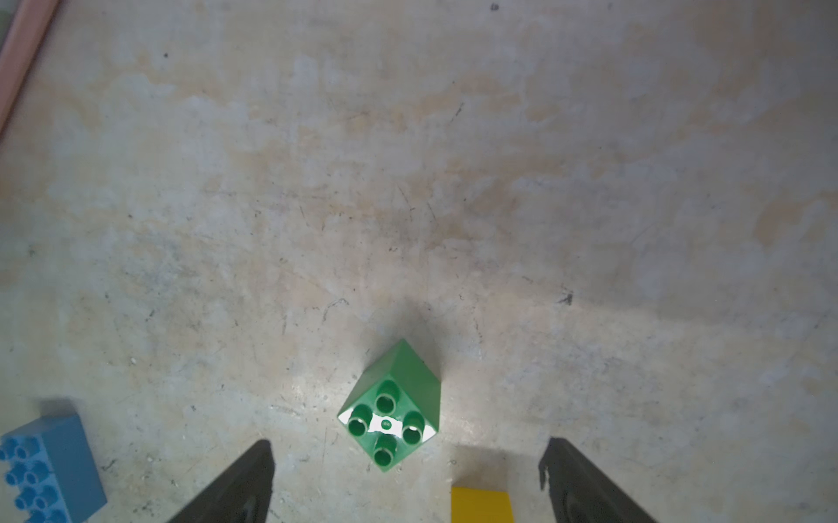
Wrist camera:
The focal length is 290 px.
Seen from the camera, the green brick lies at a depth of 11.6cm.
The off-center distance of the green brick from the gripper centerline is 0.9cm to the left.
